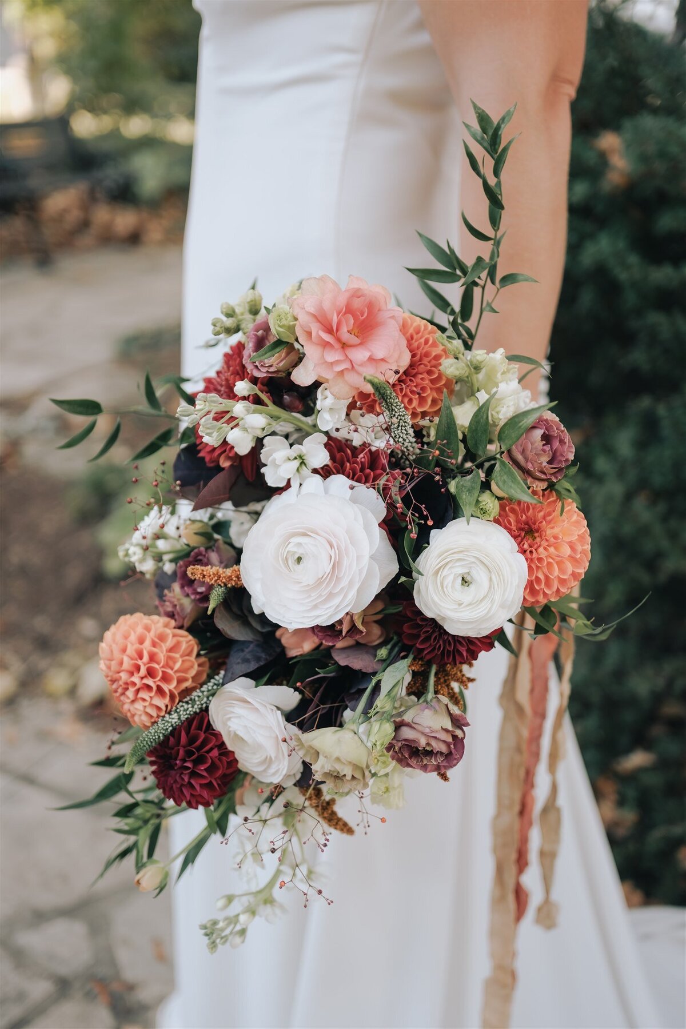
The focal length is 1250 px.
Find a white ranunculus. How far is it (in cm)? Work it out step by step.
Position in the image: (317, 554)
Edge pixels: (257, 611), (378, 496)
Span in the image = √((378 - 257)² + (611 - 496)²) = 167 px
Actual span ≈ 9.6 cm
Depth = focal length · actual span / span in the image = 1250 · 9.6 / 167 = 71.9 cm
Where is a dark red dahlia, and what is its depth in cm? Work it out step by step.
Position in the image: (225, 393)
Edge pixels: (214, 466), (239, 339)
Span in the image = √((239 - 214)² + (466 - 339)²) = 129 px
Actual span ≈ 8.3 cm
Depth = focal length · actual span / span in the image = 1250 · 8.3 / 129 = 80.4 cm
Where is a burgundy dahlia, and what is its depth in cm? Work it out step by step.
Position in the image: (439, 639)
Edge pixels: (398, 622), (491, 649)
Span in the image = √((491 - 398)² + (649 - 622)²) = 97 px
Actual span ≈ 5.9 cm
Depth = focal length · actual span / span in the image = 1250 · 5.9 / 97 = 76.0 cm
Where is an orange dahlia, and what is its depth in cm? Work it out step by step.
Position in the image: (149, 666)
Edge pixels: (134, 614), (164, 713)
Span in the image = √((164 - 134)² + (713 - 614)²) = 103 px
Actual span ≈ 6.5 cm
Depth = focal length · actual span / span in the image = 1250 · 6.5 / 103 = 78.9 cm
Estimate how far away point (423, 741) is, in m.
0.722
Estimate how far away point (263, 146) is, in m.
1.043
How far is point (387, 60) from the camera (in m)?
0.976
